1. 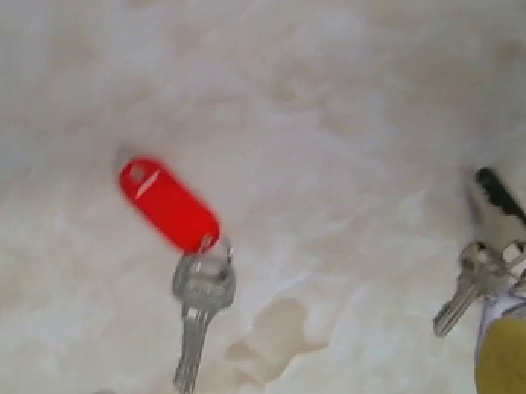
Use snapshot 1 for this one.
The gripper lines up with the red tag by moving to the left.
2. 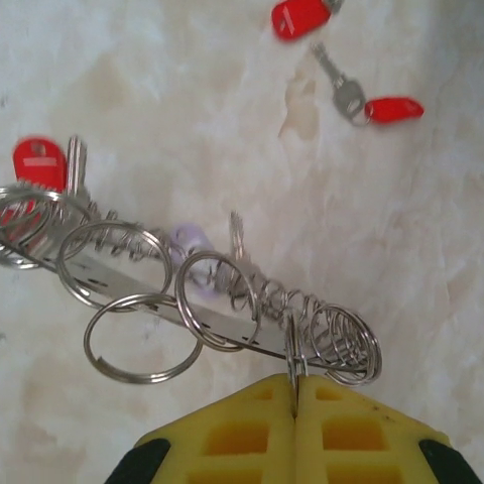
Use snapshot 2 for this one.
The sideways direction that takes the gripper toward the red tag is right.
